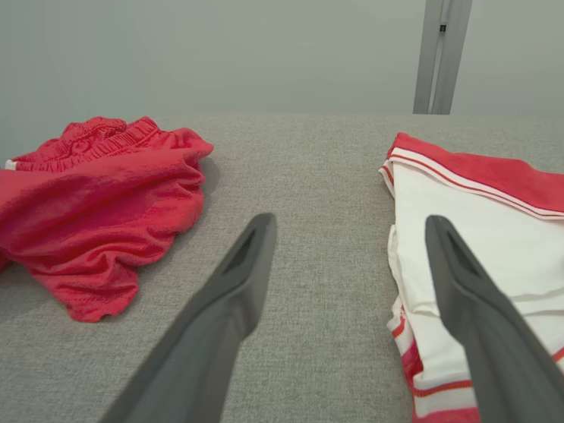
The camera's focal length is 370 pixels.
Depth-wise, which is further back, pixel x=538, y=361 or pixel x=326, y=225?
Pixel x=326, y=225.
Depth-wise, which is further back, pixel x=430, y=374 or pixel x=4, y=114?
Pixel x=4, y=114.
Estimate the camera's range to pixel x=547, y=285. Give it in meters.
0.187 m.
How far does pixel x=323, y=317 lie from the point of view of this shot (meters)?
0.211 m.
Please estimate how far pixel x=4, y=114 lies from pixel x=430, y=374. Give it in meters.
1.023 m.
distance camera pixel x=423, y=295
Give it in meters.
0.190 m.
